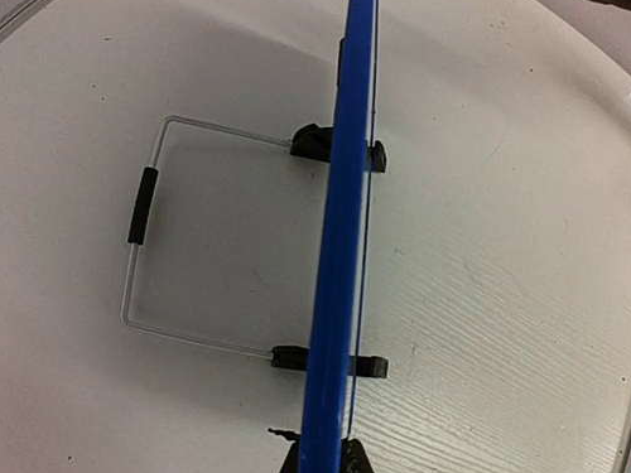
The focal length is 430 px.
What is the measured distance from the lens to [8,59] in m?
0.308

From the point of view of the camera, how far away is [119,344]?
0.250 m

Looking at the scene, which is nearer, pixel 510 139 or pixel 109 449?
pixel 109 449

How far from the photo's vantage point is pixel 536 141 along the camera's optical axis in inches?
15.65

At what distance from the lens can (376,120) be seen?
35.8 centimetres

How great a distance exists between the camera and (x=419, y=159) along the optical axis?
1.156 feet

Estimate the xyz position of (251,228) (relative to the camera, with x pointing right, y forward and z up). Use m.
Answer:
(-0.044, 0.298, 0.005)

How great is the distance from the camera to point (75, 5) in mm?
345

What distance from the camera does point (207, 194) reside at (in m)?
0.300

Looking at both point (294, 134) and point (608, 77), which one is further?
point (608, 77)

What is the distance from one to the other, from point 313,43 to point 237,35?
0.235ft

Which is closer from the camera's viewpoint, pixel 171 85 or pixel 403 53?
pixel 171 85

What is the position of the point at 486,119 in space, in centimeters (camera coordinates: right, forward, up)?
(16.8, 39.1, 11.6)

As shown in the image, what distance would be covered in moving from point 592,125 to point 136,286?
515 millimetres

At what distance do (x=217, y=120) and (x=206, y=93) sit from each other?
2.9cm

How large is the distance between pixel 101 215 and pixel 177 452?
0.549 ft

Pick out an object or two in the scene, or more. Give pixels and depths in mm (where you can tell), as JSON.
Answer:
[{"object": "board", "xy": [343, 232], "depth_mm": 65}, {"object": "wire stand", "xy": [140, 207]}]

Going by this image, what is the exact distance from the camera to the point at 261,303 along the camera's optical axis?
0.921 ft
